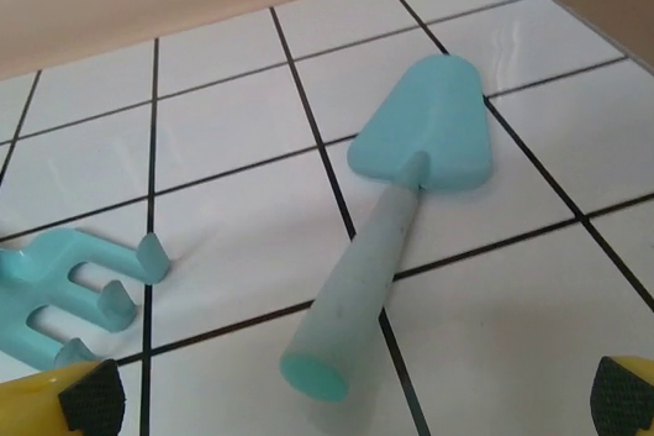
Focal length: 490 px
The teal toy rake at pixel (49, 288) is located 0.199 metres from the end effector's fingertips.
The horizontal offset in the image from the tool tip to the teal toy trowel at pixel (407, 189) is 0.027 metres right.
In the pointing direction, the distance still to close between the jaws and the teal toy trowel at pixel (407, 189) is 0.144 metres.
